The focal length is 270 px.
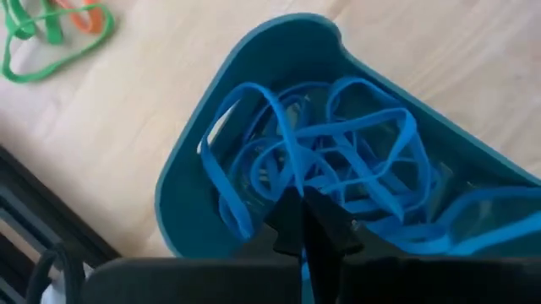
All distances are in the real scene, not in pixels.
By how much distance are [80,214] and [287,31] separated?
0.181m

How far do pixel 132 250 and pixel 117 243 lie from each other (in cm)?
1.1

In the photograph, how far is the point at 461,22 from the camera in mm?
135

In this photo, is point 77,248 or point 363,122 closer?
point 363,122

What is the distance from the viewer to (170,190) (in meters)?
0.109

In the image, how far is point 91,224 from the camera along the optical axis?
182mm

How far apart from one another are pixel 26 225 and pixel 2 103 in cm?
8.2

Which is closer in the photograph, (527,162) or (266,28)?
(266,28)

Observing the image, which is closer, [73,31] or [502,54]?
[502,54]

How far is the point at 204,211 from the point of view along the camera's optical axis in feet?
0.423

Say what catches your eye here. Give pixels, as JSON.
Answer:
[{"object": "blue rubber band", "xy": [289, 172]}]

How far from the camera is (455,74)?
0.454 feet

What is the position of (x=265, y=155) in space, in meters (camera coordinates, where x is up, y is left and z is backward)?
(-0.001, 0.004, -0.139)

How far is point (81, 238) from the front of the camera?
0.170 meters

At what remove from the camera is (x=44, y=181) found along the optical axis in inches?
7.16

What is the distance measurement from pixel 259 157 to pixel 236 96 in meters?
0.039

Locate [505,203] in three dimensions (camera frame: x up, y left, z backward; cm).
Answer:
(-2.3, -11.1, -12.8)

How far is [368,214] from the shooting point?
0.140 meters
